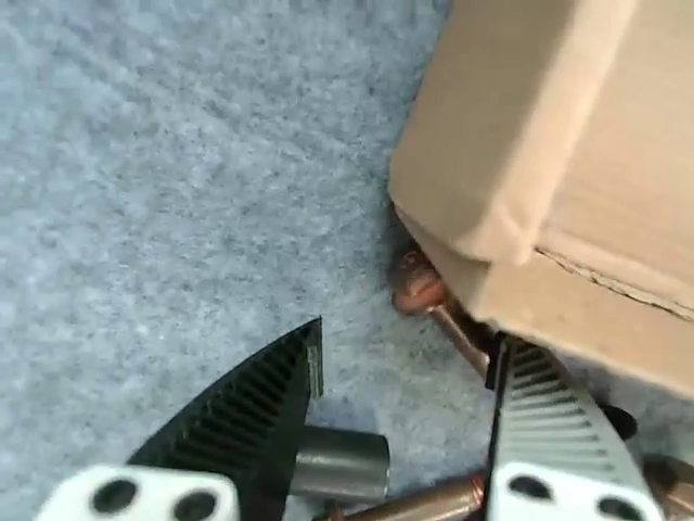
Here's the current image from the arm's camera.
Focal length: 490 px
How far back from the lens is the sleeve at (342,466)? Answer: 12.7 centimetres
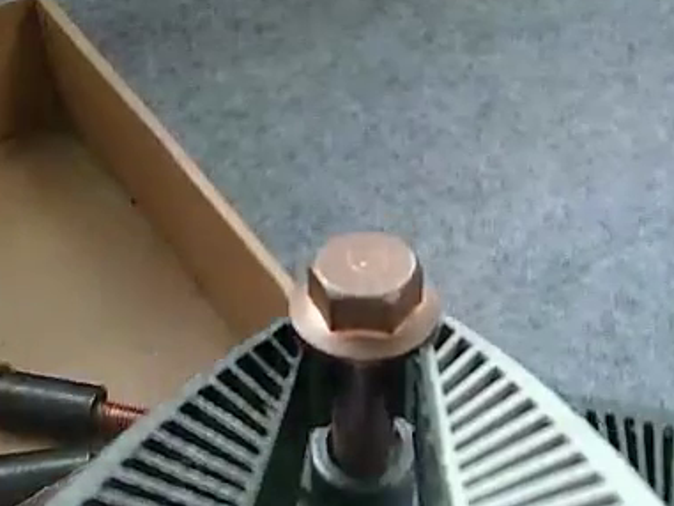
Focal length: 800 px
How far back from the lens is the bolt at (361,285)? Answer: 11.2 centimetres
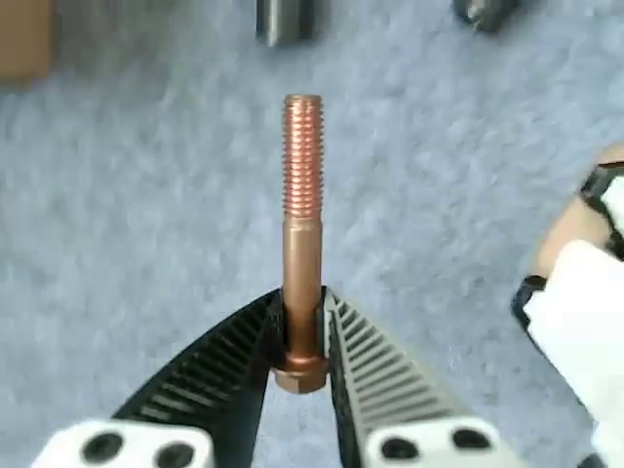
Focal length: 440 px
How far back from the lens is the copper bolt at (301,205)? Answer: 11.2 centimetres
